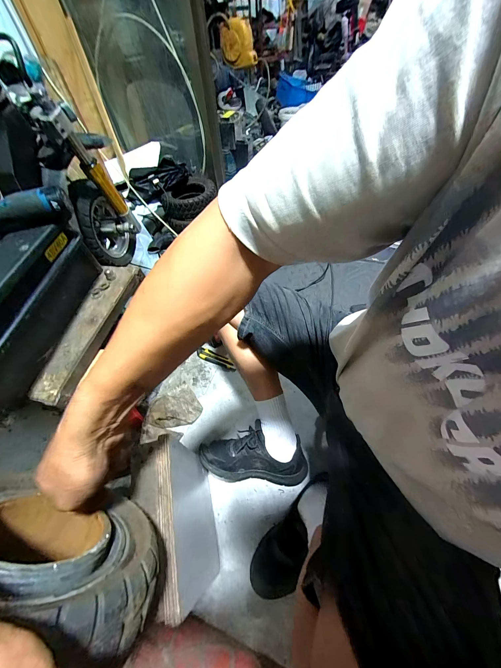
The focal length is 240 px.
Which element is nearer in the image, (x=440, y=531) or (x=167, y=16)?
(x=440, y=531)

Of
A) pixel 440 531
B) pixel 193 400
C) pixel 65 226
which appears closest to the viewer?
pixel 440 531

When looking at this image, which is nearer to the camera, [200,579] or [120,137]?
[200,579]

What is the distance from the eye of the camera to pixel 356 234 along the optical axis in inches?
7.23

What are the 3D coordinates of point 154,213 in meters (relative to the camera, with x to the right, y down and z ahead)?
(-0.442, -0.553, 1.118)

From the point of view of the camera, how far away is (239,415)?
744 millimetres

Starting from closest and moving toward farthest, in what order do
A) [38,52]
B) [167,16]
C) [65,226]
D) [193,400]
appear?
[65,226]
[193,400]
[38,52]
[167,16]

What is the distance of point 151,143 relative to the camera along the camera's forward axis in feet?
3.782

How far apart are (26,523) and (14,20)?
1.616 metres

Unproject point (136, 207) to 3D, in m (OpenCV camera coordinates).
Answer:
(-0.520, -0.575, 1.107)

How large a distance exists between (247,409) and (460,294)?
0.663 meters

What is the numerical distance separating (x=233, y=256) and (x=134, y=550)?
317mm

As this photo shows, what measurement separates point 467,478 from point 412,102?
26.7cm

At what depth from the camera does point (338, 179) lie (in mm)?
150

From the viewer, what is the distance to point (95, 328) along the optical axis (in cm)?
50.6

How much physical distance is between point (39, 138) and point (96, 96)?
3.025 ft

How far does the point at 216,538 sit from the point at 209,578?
0.069 metres

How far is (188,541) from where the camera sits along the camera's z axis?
1.865 ft

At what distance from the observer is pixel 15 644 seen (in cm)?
13.3

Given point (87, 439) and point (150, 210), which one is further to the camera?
point (150, 210)

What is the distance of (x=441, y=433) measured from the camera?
209mm

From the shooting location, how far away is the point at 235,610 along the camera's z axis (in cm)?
51.5

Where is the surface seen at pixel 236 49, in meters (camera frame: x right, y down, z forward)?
(-0.108, -2.139, 1.829)
